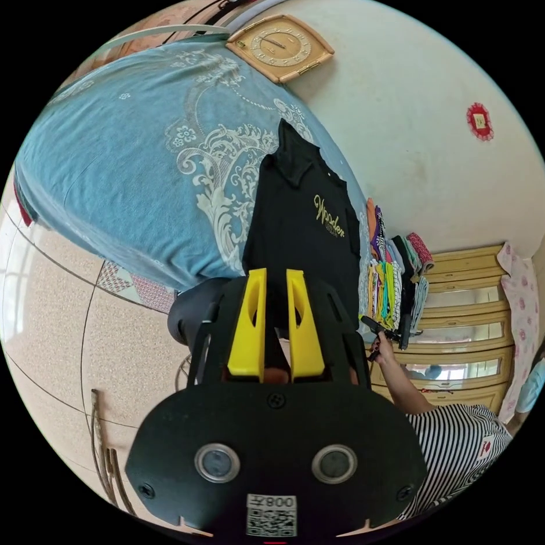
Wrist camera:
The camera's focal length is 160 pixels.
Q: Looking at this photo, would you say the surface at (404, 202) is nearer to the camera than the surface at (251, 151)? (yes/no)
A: no
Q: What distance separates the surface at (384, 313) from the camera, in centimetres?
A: around 102.3 cm
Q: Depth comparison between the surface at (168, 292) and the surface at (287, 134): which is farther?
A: the surface at (168, 292)
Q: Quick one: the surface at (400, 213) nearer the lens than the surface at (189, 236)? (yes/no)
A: no
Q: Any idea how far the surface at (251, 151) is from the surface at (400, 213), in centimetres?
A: around 196.0 cm
